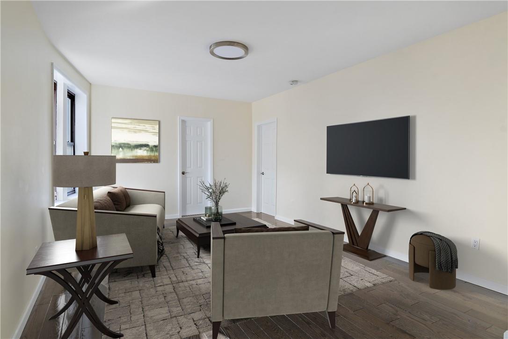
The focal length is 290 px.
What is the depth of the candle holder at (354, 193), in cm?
400.0
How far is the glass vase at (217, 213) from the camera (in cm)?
382.8
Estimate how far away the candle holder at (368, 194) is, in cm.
373.2
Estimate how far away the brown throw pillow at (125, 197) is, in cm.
448.0
